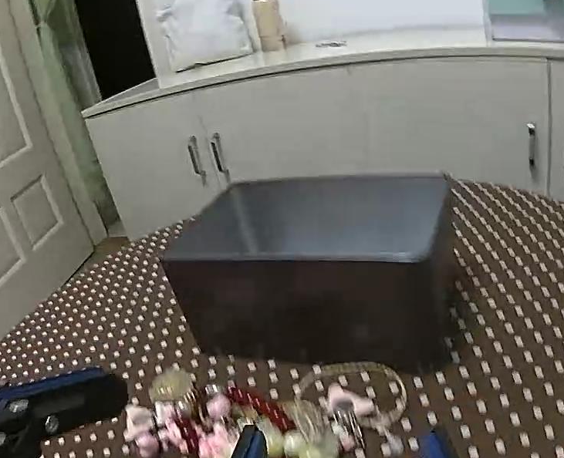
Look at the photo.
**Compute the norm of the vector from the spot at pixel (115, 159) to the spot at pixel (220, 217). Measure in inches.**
about 43.1 in

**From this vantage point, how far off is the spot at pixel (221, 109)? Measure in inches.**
about 41.4 in

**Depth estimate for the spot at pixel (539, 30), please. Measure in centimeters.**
about 77.3 cm

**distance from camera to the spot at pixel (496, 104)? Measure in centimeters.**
about 79.3 cm

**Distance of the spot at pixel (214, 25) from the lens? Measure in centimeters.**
about 133.5 cm

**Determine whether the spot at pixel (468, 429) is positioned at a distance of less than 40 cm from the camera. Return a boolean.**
true

